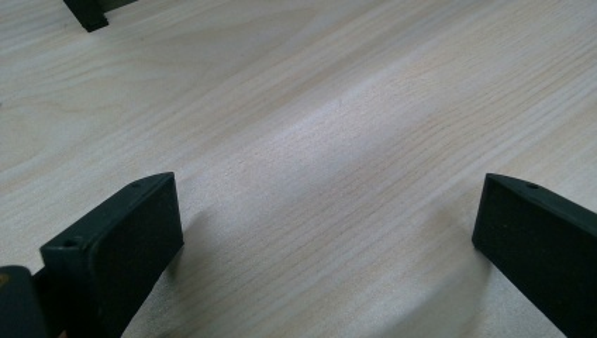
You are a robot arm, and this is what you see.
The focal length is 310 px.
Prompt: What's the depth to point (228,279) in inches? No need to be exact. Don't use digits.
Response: Five inches

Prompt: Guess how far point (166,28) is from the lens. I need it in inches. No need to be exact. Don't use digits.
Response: Seven inches

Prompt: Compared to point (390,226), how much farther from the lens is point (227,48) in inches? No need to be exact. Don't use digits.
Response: Two inches

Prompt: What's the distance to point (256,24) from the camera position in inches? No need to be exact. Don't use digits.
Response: Seven inches

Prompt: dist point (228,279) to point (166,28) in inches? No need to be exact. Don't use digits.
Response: Six inches

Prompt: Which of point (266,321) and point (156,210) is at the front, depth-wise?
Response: Point (156,210)

